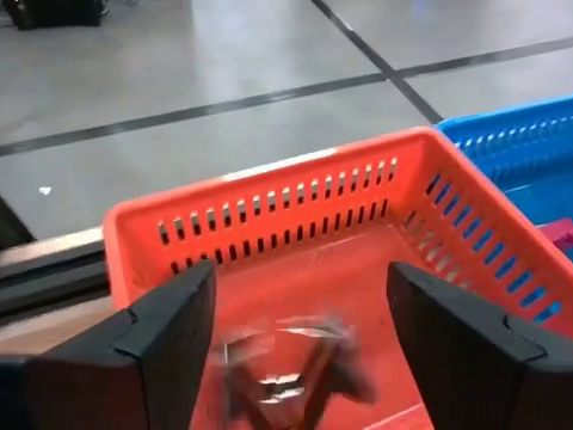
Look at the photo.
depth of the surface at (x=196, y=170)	1.47 m.
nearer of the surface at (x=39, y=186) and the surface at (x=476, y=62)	The surface at (x=39, y=186).
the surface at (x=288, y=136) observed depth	1.63 m.
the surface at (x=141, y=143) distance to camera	1.56 m.
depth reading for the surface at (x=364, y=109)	1.78 m.
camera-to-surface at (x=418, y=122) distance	1.72 m.
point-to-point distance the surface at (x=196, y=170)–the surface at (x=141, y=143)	0.29 m.
